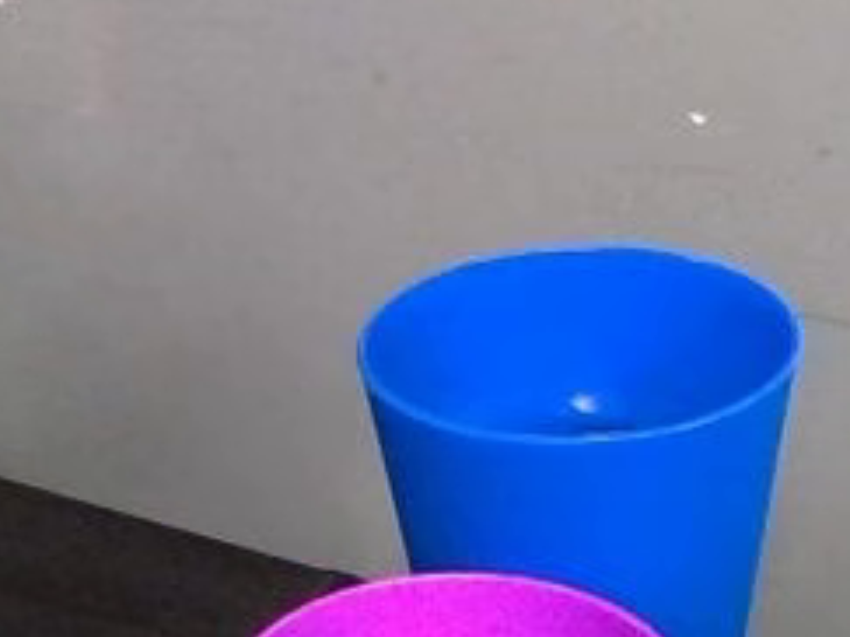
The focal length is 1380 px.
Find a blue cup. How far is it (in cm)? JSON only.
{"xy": [578, 400], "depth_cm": 23.1}
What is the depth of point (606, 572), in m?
0.193
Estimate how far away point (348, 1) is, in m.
0.655
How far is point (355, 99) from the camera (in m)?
0.682
